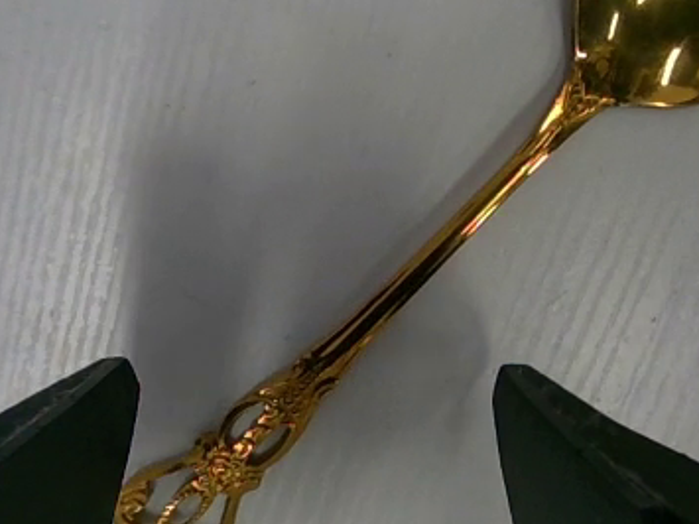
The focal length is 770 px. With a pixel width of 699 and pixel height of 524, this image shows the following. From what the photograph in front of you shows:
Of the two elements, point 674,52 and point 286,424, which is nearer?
point 674,52

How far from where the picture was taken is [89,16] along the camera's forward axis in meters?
0.140

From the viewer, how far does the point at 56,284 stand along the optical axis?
15.1 cm

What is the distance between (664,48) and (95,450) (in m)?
0.119

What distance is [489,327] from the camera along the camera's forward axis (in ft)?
0.512

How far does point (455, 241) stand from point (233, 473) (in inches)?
2.62

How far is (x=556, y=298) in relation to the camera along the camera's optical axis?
0.509 ft

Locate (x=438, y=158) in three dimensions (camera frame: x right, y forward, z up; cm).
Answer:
(1.7, 14.8, 2.0)

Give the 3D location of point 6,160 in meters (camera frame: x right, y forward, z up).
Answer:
(-0.065, 0.145, 0.019)

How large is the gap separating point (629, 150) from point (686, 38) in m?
0.024

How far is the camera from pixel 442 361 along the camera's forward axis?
15.7 cm

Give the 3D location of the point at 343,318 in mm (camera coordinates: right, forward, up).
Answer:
(-1, 154, -11)

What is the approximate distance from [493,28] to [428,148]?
25 mm

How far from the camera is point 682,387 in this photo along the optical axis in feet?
0.528

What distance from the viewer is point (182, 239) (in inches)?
5.89

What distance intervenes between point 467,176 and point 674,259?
0.046 m

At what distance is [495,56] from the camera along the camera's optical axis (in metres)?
0.144

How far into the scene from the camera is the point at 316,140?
0.146 meters

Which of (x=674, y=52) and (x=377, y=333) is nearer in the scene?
(x=674, y=52)

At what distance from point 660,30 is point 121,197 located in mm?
102
